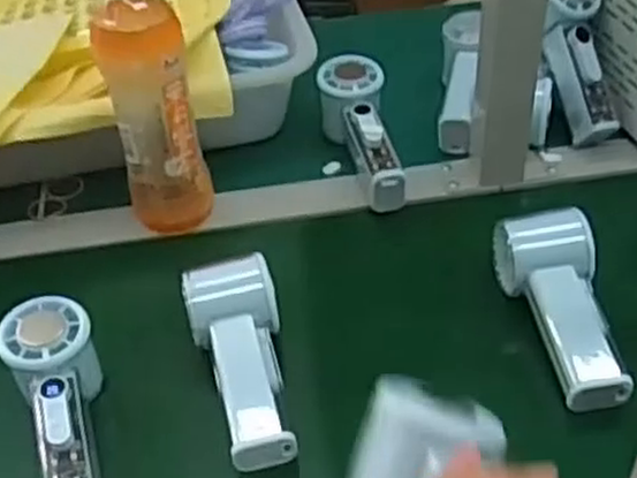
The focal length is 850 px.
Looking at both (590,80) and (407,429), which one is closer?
(407,429)

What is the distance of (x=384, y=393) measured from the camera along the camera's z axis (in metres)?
0.367

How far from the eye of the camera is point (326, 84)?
2.427ft

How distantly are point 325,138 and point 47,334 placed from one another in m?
0.336

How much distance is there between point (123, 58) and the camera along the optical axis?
1.936 ft

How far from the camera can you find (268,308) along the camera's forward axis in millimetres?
570

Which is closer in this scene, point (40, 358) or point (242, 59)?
point (40, 358)

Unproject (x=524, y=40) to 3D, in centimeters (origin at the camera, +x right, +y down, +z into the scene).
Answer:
(14.9, -14.3, 62.9)

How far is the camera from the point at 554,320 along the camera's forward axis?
1.850ft

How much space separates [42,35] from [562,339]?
0.510m

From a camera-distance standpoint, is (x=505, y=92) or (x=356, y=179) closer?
(x=505, y=92)

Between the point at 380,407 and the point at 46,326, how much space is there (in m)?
0.270

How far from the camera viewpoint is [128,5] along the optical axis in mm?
578

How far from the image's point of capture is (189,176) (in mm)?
663

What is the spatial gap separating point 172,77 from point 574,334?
0.326 meters

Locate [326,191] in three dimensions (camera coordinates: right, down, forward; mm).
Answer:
(7, -39, 725)

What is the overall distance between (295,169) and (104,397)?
12.22 inches

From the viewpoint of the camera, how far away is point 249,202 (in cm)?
73.2

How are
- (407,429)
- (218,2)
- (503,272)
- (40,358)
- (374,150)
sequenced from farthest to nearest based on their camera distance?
1. (218,2)
2. (374,150)
3. (503,272)
4. (40,358)
5. (407,429)

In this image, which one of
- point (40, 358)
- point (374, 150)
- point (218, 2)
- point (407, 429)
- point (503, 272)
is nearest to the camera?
point (407, 429)

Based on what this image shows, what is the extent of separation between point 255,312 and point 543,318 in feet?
0.634

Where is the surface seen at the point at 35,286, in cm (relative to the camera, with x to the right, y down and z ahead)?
(-34.8, 5.9, 104.8)

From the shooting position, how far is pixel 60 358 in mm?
528
